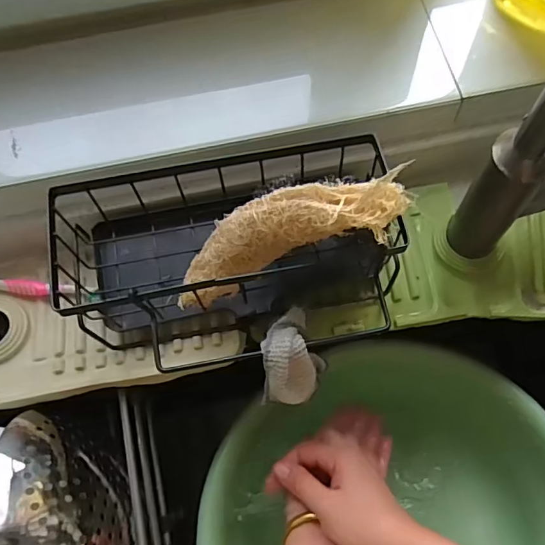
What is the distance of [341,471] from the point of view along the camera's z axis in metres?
0.37

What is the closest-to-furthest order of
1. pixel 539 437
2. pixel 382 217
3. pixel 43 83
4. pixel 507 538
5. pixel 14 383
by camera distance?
pixel 382 217
pixel 14 383
pixel 539 437
pixel 507 538
pixel 43 83

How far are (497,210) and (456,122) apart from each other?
0.340 ft

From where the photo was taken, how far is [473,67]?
19.21 inches

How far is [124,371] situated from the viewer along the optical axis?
38.4 cm

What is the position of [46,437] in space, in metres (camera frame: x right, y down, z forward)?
(-0.164, 0.121, 0.362)

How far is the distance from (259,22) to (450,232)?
1.194 feet

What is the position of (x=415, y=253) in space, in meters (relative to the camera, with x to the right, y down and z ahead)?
(0.125, -0.016, 0.412)

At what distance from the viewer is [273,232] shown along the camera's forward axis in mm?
305

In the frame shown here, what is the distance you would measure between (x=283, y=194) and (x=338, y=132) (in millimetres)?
127

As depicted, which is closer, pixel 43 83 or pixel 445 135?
pixel 445 135

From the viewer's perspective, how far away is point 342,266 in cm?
40.1

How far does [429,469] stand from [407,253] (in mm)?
278

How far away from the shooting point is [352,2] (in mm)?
560

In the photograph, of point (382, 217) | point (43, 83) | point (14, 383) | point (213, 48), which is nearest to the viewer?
point (382, 217)

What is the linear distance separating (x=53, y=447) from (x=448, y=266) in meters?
0.34

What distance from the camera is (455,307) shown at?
38.7cm

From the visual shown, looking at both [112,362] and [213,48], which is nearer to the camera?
[112,362]

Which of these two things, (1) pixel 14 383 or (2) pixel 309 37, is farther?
(2) pixel 309 37

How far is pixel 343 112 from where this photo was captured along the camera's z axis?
2.093 feet

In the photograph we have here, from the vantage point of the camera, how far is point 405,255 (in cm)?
41.3

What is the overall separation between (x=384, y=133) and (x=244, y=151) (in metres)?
0.12

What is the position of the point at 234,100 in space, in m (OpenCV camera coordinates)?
(-0.046, -0.218, 0.635)
